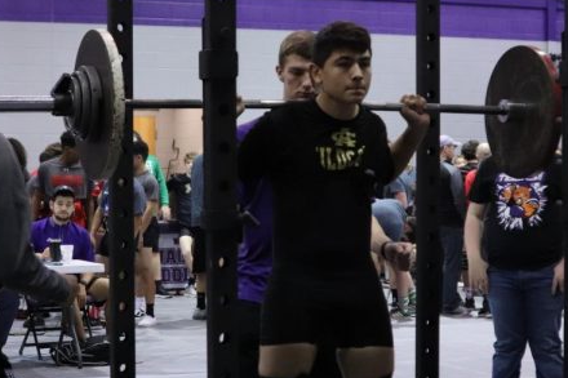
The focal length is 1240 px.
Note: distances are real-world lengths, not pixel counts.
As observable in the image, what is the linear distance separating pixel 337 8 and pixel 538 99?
10.6 meters

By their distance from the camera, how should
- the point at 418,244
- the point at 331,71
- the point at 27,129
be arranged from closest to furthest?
the point at 331,71, the point at 418,244, the point at 27,129

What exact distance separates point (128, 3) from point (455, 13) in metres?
11.3

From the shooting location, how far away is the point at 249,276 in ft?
12.7

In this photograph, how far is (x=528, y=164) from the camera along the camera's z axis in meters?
3.70

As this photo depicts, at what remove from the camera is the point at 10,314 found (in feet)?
21.3

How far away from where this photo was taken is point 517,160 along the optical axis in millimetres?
3753

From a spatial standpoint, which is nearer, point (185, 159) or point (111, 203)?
point (111, 203)

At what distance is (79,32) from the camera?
12995 millimetres

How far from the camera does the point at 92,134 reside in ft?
10.8

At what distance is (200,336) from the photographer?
8.91 meters

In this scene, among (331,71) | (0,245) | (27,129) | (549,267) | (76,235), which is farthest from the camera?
(27,129)

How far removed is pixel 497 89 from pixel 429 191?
1.34ft

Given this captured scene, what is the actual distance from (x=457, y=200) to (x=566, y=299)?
21.8ft

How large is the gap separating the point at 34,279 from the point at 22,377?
4.52m

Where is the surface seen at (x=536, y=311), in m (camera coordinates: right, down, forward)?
(1.06, 0.52, 5.23)

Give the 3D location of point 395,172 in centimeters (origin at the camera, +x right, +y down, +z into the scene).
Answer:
(32, -5, 351)

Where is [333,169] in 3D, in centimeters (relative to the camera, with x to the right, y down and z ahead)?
(13, -5, 335)

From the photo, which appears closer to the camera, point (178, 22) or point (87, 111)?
point (87, 111)

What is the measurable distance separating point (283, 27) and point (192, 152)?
1870mm

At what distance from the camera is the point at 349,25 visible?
3.38 m

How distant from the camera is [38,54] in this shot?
12.7m

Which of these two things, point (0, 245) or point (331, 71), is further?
point (331, 71)
